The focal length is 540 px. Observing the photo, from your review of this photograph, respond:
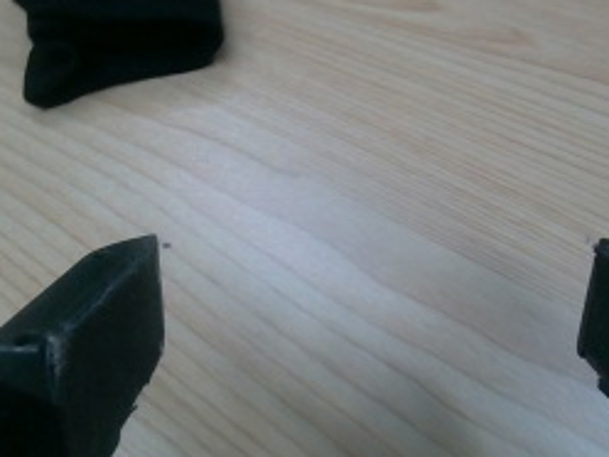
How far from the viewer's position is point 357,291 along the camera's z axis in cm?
14.9

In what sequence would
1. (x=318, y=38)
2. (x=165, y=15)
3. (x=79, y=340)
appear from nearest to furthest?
(x=79, y=340) → (x=165, y=15) → (x=318, y=38)

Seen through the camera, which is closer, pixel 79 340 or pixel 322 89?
pixel 79 340

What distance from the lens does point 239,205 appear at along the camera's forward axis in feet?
0.55

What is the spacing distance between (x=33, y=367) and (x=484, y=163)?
143mm

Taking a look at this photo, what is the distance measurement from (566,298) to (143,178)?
132mm

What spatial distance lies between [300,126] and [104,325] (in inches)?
4.72

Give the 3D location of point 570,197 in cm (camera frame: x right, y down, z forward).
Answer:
(8.1, -0.9, 16.0)

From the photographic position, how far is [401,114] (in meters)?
0.18

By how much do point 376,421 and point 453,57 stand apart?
0.13 metres

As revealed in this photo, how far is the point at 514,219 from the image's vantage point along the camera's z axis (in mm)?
157

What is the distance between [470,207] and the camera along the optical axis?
16.0cm

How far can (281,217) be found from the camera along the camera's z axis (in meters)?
0.16

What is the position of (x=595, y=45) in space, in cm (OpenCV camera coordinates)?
(10.6, -6.6, 19.2)

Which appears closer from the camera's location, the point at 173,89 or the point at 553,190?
the point at 553,190

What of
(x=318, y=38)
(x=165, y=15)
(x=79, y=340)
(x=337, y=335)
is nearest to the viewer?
(x=79, y=340)

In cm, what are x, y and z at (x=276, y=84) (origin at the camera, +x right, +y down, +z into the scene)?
(-1.0, -5.1, 19.2)

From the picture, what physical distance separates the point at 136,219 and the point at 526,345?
0.12 m

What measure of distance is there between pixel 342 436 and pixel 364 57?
0.433 ft

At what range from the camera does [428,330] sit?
0.465 ft

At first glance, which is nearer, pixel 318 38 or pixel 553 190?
pixel 553 190

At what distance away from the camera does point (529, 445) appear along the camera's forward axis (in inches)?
4.93

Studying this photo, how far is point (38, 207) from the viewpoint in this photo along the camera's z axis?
0.17m
